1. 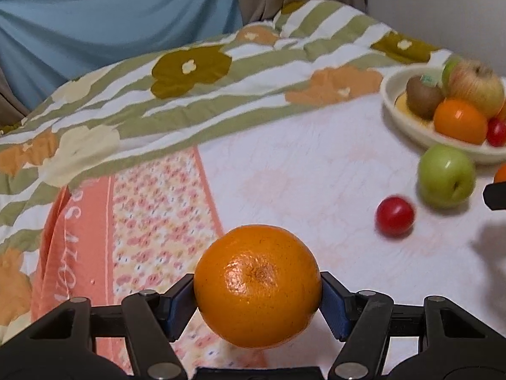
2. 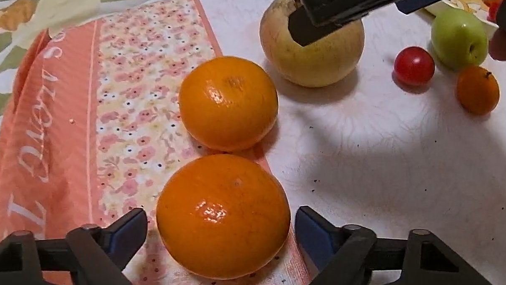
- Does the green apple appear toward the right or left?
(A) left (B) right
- (B) right
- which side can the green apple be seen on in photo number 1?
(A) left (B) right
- (B) right
